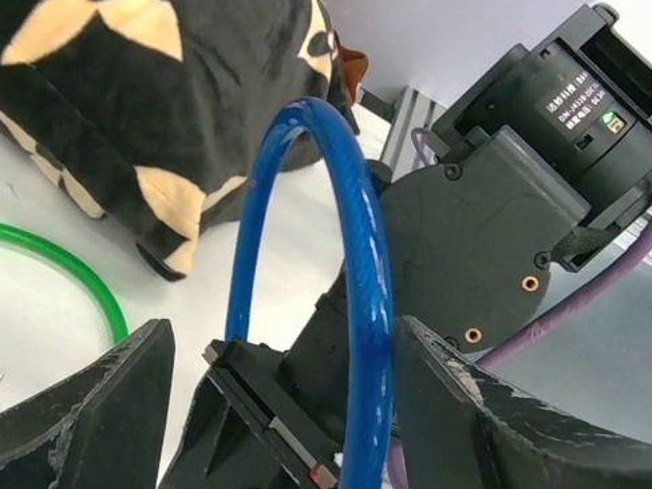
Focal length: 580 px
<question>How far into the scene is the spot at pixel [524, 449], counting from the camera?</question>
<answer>0.069 metres.</answer>
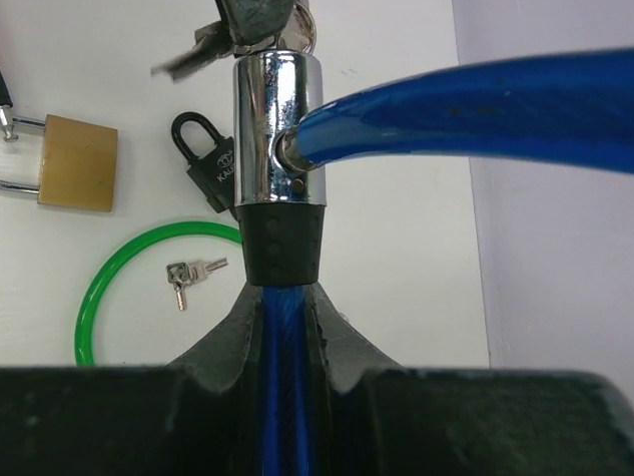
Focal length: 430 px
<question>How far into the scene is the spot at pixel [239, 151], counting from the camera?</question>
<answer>0.115 metres.</answer>
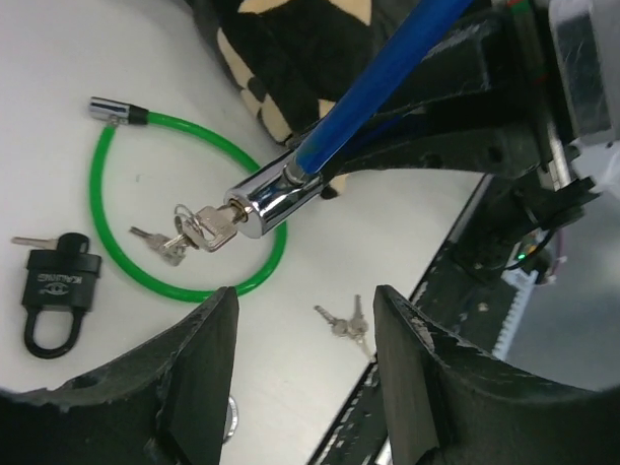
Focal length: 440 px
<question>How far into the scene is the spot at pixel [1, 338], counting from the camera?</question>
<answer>0.352 metres.</answer>
